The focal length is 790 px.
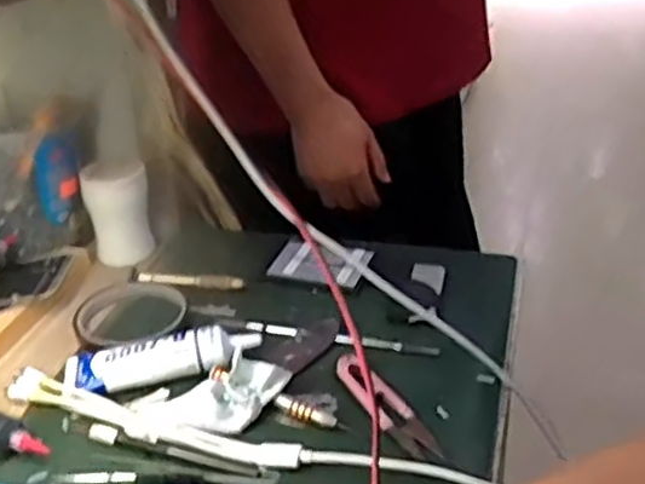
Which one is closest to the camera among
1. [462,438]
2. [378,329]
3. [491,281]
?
[462,438]

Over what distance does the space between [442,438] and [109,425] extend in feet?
0.677

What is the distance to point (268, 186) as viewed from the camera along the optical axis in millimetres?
495

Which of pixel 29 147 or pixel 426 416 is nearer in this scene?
pixel 426 416

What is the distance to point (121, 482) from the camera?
45.5 centimetres

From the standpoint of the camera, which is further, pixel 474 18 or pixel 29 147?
pixel 474 18

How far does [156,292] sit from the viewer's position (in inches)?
24.36

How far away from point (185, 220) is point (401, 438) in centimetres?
31.9

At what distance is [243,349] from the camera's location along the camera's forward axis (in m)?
0.521

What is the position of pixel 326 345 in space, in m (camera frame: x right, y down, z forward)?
(0.002, 0.073, 0.554)

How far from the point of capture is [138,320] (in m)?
0.607

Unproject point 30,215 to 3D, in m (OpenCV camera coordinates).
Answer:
(-0.242, -0.022, 0.647)

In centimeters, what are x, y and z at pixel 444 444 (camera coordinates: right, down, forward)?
(7.3, 12.2, 47.7)

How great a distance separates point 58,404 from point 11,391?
37 mm

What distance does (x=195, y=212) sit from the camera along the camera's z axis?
70.8 centimetres

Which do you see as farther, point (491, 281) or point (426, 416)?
point (491, 281)

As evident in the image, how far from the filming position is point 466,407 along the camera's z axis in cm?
50.3

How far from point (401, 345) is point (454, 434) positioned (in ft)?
0.289

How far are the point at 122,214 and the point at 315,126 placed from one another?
232 millimetres

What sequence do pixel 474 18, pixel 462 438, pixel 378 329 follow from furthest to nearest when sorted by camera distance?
1. pixel 474 18
2. pixel 378 329
3. pixel 462 438

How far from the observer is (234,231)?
2.360ft

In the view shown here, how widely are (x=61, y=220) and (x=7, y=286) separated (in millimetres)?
69

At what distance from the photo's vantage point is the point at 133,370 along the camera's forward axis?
1.719 feet
